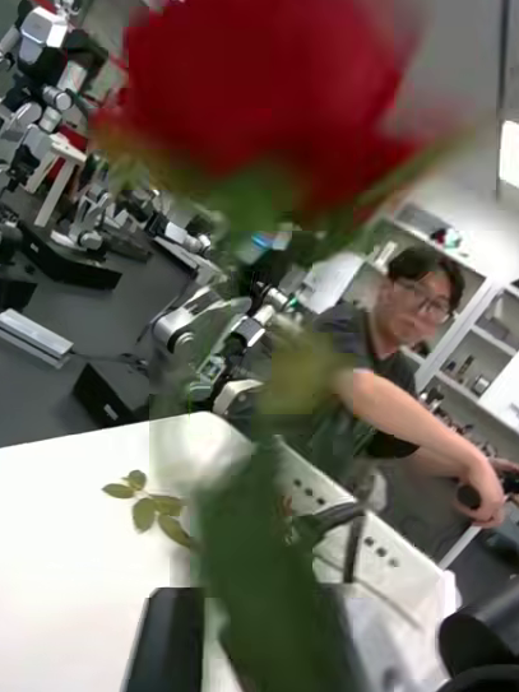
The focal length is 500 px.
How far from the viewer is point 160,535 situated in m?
0.66

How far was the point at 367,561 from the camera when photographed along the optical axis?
830 millimetres

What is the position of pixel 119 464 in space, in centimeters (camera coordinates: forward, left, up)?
(74.6, 21.1, -17.9)

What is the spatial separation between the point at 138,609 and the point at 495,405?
2.76m

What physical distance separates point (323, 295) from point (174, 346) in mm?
1196

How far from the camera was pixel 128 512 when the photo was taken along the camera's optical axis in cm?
66.1

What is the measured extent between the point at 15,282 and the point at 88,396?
84.1 cm

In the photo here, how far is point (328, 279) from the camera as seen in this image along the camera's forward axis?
119.10 inches

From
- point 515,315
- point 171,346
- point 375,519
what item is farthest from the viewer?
point 515,315

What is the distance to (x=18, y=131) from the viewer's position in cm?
243.6

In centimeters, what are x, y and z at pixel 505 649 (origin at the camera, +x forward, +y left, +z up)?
(19.2, -9.5, -11.8)

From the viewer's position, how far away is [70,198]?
4.70 m

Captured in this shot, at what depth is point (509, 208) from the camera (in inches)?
214.08

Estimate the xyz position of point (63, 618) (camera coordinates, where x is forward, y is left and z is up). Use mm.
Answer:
(470, 189, -263)

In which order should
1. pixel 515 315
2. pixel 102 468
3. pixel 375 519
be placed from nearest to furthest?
pixel 102 468 → pixel 375 519 → pixel 515 315

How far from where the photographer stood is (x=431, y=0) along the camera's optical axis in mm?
3377

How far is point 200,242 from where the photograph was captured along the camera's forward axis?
7.851 feet

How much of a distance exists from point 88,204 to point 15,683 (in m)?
3.98

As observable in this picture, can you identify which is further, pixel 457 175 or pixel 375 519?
pixel 457 175

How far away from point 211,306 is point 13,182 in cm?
125.2

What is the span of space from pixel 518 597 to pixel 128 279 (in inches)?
187.93

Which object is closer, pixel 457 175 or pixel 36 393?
pixel 36 393

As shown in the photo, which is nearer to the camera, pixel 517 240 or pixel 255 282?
pixel 255 282
